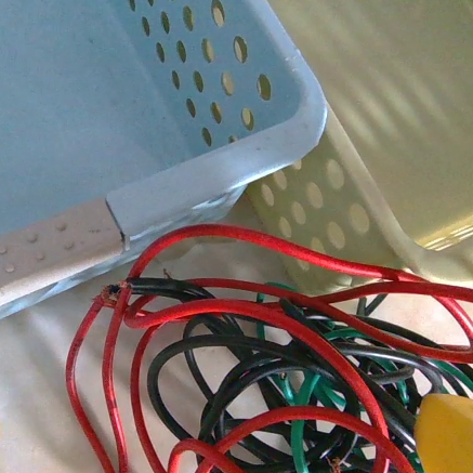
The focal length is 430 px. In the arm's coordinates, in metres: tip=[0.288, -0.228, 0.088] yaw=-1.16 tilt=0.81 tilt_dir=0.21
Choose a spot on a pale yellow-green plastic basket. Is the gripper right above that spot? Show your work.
Pale yellow-green plastic basket: pixel (436, 149)
Going straight down, the gripper lands at: (166, 411)
Error right in the image ~ 0.137 m
Error up in the image ~ 0.129 m
Image right, in the arm's axes = (cos(yaw), sin(yaw)) = (cos(-1.16), sin(-1.16)) = (0.399, -0.917)
Image up, in the arm's axes = (-sin(yaw), cos(yaw)) = (0.917, 0.399)
Move = error right * image right + error up * image up = 0.137 * (0.399, -0.917) + 0.129 * (0.917, 0.399) = (0.173, -0.074) m
New position = tip + move = (0.288, -0.228) + (0.173, -0.074) = (0.461, -0.302) m
Length of the move = sqrt(0.173**2 + (-0.074)**2) = 0.188 m
Lined up (within 0.02 m)? 0.188 >= 0.02, so no
